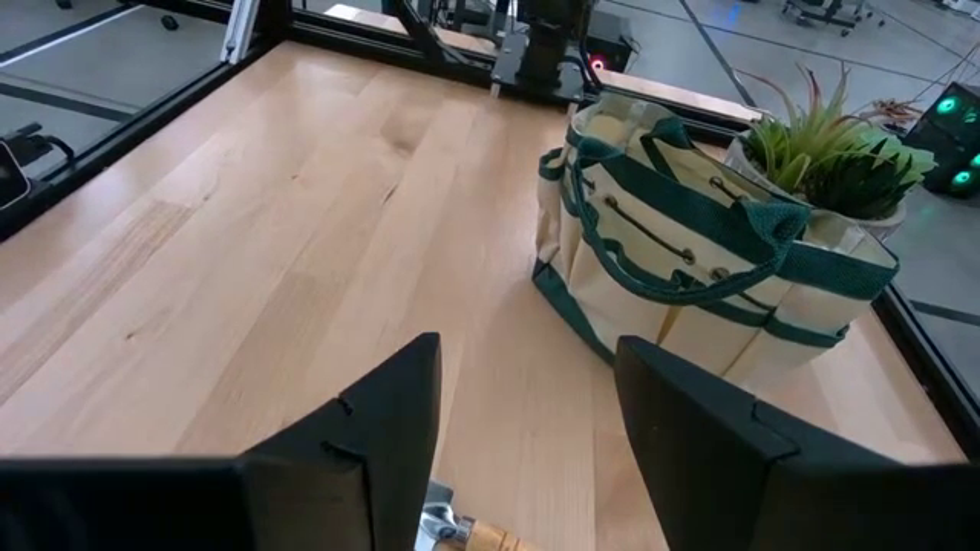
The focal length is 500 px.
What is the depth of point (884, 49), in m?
4.119
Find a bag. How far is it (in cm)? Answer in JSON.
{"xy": [695, 262], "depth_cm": 27.2}
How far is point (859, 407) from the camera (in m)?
0.380
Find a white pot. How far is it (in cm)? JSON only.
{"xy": [893, 222], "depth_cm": 33.8}
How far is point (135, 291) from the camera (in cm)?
32.8
